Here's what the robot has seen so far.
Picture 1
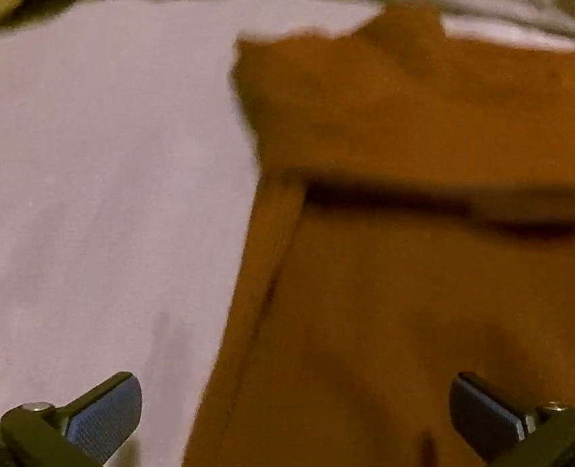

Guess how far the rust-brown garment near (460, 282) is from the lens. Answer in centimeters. 20.2 cm
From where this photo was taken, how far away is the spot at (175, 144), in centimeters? 29.2 cm
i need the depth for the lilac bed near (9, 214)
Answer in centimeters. 25.1 cm
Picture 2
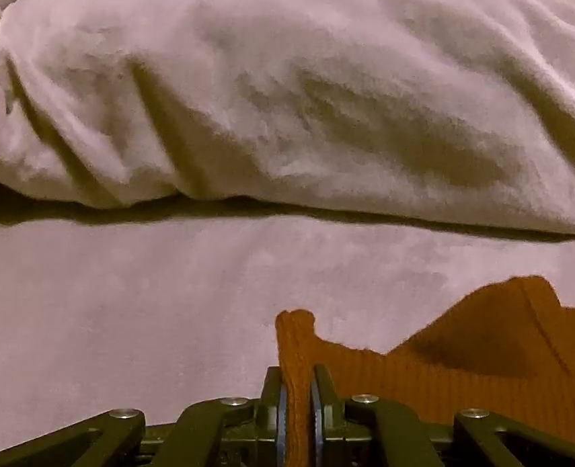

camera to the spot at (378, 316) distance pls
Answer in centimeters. 24.1 cm
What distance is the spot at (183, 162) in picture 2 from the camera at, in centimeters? 30.3 cm
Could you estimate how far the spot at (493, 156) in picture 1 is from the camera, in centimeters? 26.5 cm
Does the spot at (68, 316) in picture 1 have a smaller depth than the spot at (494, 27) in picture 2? Yes
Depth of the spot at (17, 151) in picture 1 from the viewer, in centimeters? 29.3 cm
